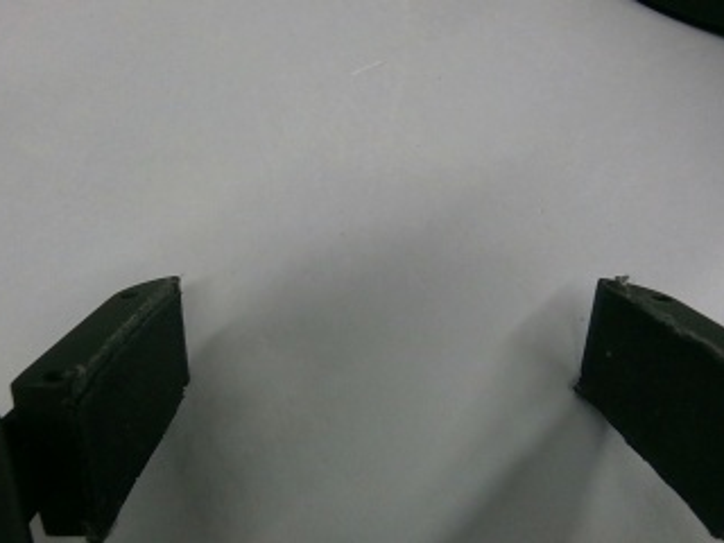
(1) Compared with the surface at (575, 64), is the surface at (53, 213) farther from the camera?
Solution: no
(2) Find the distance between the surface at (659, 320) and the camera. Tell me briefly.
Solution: Roughly 7.5 centimetres.
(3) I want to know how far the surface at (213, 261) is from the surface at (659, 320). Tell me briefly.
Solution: Estimated: 9.2 centimetres.
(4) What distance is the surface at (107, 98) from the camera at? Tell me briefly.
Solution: The surface at (107, 98) sits about 14.1 centimetres away.
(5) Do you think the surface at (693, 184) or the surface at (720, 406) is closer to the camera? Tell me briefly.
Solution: the surface at (720, 406)
